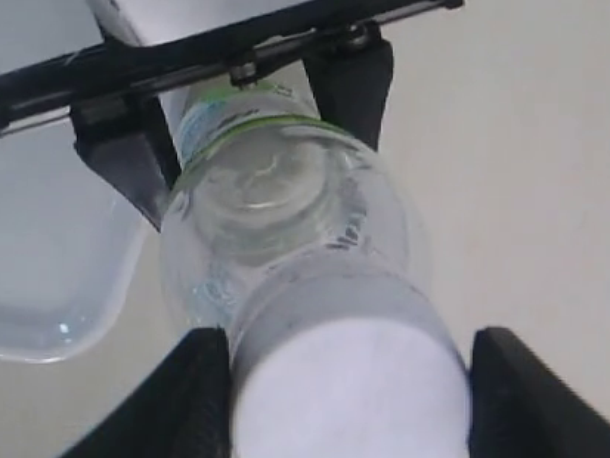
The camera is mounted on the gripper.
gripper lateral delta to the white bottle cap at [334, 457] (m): left by 0.003
